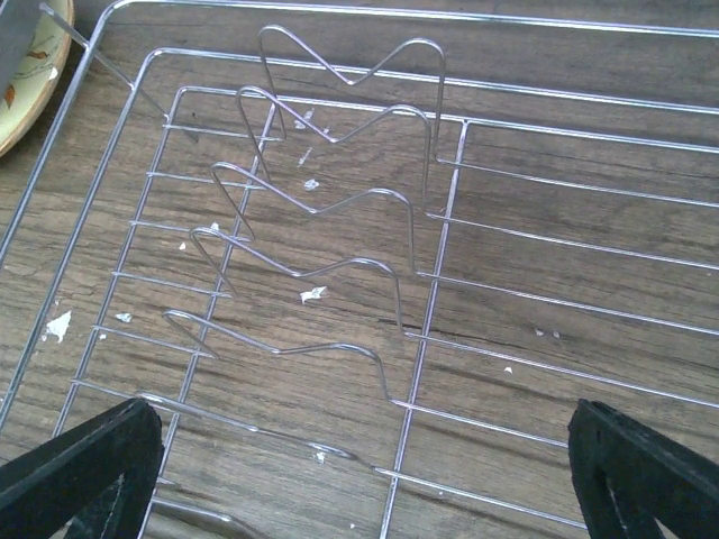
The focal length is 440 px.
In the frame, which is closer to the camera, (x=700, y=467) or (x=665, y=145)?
(x=700, y=467)

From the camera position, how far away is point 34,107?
0.275 m

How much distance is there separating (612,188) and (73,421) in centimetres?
32.7

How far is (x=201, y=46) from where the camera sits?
0.997 ft

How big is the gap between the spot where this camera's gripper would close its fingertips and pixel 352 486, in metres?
0.141

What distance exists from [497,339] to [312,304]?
9.9 centimetres

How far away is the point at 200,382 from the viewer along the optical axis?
0.241 metres

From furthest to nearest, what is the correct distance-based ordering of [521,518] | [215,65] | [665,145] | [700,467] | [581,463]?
[215,65], [665,145], [521,518], [581,463], [700,467]

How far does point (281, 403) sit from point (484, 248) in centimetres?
13.7

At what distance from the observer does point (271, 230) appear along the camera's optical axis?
0.259 meters

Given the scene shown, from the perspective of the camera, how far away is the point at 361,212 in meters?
0.254

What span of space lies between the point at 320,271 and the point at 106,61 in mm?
152

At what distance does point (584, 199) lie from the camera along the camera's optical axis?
237 millimetres

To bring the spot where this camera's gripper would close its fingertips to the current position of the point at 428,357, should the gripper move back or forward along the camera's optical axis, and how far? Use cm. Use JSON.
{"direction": "forward", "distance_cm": 13.2}

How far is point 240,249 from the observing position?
0.848ft

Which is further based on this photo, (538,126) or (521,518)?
(538,126)

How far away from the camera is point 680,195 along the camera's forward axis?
23.0 centimetres

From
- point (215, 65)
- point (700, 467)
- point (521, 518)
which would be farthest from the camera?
point (215, 65)

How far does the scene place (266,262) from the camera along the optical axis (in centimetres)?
25.2

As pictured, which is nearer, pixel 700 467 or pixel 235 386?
pixel 700 467

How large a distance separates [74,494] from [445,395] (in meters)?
0.179

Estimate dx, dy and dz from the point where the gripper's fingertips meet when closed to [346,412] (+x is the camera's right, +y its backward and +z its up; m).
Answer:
(-0.007, -0.131, -0.039)

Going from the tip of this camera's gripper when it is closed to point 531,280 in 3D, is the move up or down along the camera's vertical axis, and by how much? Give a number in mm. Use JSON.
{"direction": "up", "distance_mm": 29}

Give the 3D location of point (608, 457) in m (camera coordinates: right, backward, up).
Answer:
(0.046, -0.079, -0.034)

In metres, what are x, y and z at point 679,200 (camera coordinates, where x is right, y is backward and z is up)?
(0.169, -0.228, 0.036)

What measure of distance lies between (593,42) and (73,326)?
356mm

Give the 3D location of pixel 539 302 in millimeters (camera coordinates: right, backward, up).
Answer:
(94, -226, -17)
